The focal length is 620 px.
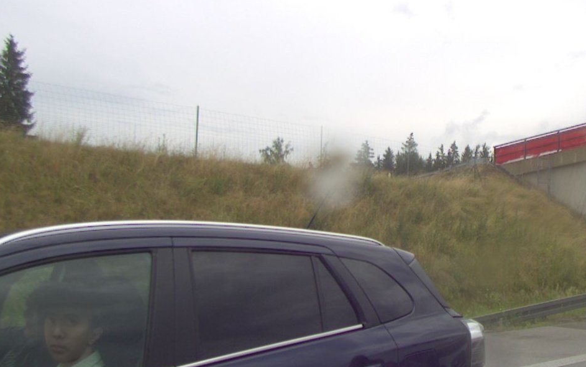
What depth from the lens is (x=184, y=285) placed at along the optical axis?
3399 millimetres

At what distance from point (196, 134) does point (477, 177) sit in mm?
17236

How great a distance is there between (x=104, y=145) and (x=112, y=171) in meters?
1.43

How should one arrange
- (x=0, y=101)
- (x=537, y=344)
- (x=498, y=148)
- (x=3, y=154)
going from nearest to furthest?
(x=537, y=344), (x=3, y=154), (x=498, y=148), (x=0, y=101)

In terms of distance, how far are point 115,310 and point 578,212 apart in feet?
101

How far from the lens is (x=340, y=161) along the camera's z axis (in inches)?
875

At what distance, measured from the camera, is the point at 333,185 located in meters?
20.3

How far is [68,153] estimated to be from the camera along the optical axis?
634 inches

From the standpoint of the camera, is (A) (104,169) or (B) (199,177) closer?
(A) (104,169)

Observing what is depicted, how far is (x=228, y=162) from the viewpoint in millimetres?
18631

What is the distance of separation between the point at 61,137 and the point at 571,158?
23623 mm

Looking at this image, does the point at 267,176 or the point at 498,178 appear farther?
the point at 498,178

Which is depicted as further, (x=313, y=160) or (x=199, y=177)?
(x=313, y=160)

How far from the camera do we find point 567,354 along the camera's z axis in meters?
8.53

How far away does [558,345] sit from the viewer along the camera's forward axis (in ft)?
30.7

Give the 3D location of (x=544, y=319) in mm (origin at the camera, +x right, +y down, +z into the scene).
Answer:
(5567, 2887, 13013)

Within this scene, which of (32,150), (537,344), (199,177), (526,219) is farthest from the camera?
(526,219)

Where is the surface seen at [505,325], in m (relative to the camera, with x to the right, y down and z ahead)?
(4.21, 2.68, 11.69)

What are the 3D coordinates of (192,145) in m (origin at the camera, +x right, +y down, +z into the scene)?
(-2.90, -1.02, 18.77)

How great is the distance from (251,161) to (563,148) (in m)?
18.3

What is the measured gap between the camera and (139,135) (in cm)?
1791

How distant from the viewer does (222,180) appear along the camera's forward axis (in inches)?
692

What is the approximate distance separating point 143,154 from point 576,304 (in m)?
12.0
